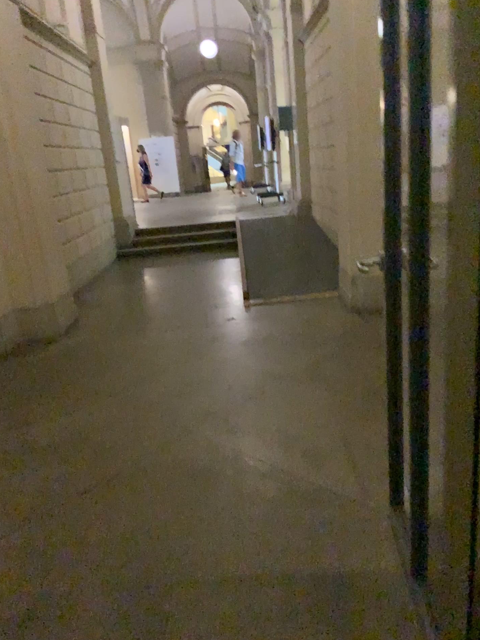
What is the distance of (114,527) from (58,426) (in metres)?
1.11

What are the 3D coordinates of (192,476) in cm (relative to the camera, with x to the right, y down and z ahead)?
(-22, 74, 254)

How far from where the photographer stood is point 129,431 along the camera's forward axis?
9.94 feet

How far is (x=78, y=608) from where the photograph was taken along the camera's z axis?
1837 mm

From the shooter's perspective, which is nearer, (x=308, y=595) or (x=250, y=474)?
(x=308, y=595)

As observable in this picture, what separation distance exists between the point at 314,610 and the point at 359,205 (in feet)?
11.4

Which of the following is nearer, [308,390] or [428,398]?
[428,398]

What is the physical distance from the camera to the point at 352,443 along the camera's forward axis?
2691 millimetres

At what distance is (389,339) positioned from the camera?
6.40 ft

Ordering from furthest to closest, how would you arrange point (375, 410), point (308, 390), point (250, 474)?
point (308, 390) → point (375, 410) → point (250, 474)

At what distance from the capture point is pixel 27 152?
4.62 m

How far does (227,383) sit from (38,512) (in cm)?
147

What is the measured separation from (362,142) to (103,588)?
148 inches

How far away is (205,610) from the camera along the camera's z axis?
1792 millimetres

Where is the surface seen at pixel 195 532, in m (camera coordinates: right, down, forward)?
(-0.18, 0.85, 2.15)

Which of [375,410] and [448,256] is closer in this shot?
[448,256]

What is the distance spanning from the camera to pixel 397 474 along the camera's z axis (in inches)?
73.9

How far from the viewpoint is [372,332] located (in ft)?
13.9

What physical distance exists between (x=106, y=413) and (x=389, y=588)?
201 centimetres

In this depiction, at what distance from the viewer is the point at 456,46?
0.97m

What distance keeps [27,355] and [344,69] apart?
3.57 metres

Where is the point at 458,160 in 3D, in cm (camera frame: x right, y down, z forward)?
(41, -30, 100)

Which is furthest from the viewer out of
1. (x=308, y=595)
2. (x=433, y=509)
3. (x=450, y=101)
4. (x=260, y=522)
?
(x=260, y=522)
